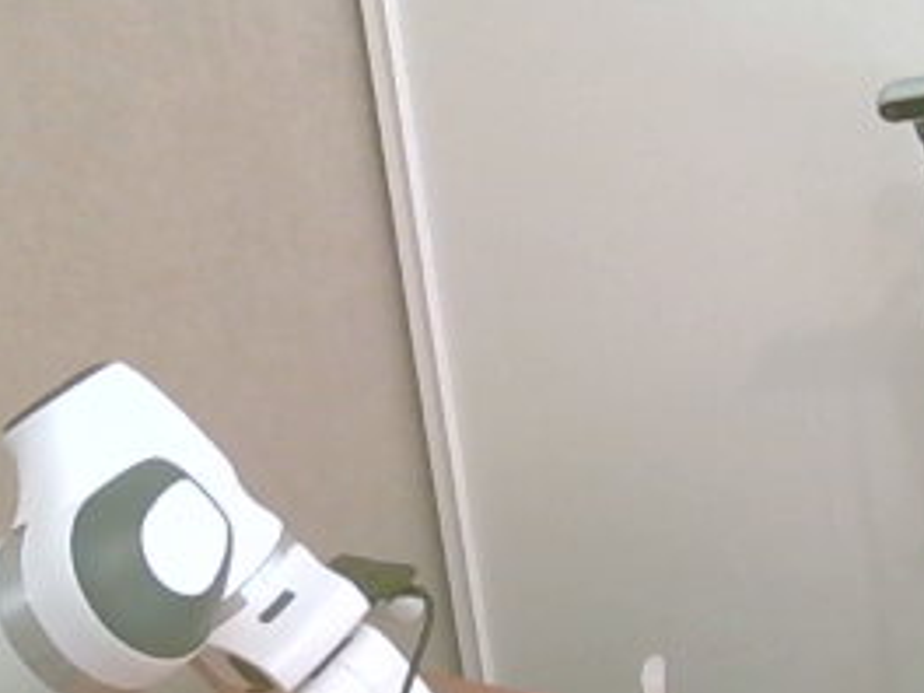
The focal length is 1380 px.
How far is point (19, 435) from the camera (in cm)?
66.9
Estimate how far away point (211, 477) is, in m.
0.70
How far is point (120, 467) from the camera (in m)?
0.65
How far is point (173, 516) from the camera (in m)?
0.64
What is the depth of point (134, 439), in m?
0.67
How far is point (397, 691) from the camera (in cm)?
69.0
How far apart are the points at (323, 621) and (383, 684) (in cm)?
4.3
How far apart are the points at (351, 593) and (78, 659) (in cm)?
14.2
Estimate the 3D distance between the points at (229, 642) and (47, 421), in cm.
14.1
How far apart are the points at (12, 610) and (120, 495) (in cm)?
6.9
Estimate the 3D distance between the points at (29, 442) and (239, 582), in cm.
12.3
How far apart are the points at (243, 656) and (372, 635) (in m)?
0.07
